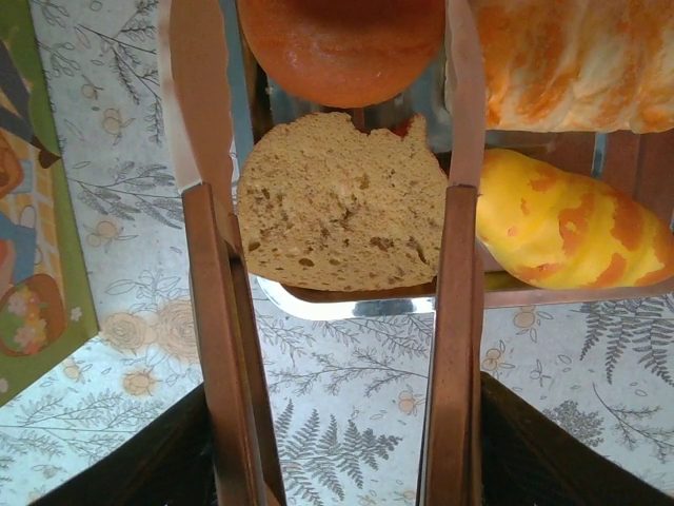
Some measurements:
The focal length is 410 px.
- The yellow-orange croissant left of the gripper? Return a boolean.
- false
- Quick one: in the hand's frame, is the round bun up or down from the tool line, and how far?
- It's 2.9 inches up.
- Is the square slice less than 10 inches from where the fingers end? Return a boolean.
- true
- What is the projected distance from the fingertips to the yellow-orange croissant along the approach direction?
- Approx. 4.3 inches.
